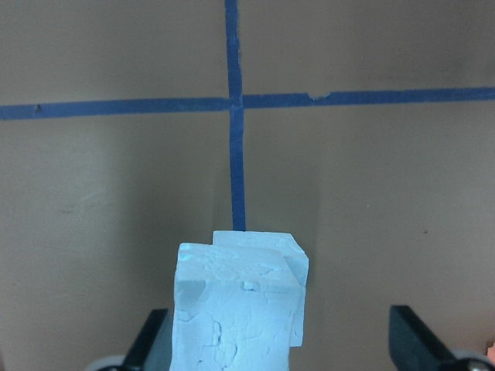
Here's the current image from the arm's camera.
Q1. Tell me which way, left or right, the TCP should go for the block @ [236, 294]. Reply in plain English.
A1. Left.

